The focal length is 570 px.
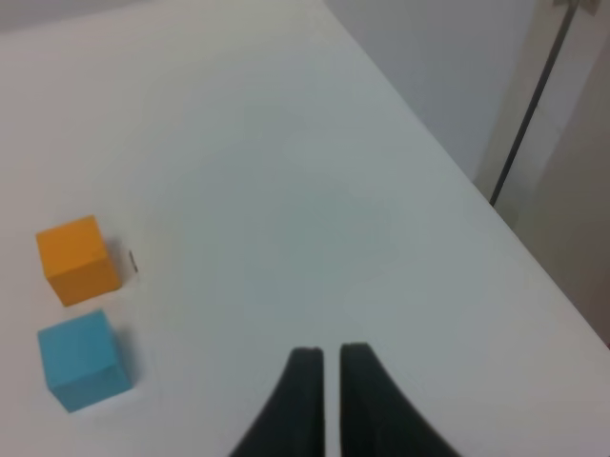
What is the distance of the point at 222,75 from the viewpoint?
0.57m

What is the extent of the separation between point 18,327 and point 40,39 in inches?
14.40

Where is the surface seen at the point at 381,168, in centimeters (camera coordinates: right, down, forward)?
(6.7, -5.4, 48.6)

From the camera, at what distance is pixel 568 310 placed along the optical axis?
1.291ft

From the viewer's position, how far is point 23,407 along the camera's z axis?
14.17 inches

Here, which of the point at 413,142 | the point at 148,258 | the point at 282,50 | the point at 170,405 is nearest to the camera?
the point at 170,405

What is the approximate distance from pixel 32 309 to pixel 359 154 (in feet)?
0.93

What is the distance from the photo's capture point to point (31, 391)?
0.37 meters

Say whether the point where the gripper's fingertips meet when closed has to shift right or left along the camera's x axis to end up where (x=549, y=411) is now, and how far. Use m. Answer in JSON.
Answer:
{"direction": "right", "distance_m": 0.144}

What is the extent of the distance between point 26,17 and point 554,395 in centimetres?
62.2

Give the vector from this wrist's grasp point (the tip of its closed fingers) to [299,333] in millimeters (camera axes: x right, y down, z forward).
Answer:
(-7, 38, 267)

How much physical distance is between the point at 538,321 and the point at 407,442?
0.34 meters

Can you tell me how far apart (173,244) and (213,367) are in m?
0.11

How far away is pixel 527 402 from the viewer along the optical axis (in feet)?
1.16

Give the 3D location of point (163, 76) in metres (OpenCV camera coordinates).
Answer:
(-0.139, -0.155, 0.575)

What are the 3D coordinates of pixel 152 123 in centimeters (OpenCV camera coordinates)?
(-13.8, -10.0, 53.1)

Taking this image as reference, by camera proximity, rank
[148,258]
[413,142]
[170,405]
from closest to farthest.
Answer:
[170,405], [148,258], [413,142]

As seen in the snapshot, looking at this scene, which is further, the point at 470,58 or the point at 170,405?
the point at 470,58

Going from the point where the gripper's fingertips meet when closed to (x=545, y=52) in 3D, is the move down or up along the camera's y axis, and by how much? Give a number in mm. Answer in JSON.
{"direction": "up", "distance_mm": 149}

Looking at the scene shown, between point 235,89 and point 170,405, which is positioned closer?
point 170,405

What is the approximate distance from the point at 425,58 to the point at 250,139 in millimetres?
170

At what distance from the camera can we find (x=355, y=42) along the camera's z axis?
60.3cm

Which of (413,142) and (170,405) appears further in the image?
(413,142)

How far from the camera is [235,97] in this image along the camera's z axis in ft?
1.81

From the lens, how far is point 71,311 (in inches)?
15.90

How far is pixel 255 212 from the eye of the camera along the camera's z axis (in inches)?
18.02

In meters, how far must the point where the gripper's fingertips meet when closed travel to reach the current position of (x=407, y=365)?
0.26
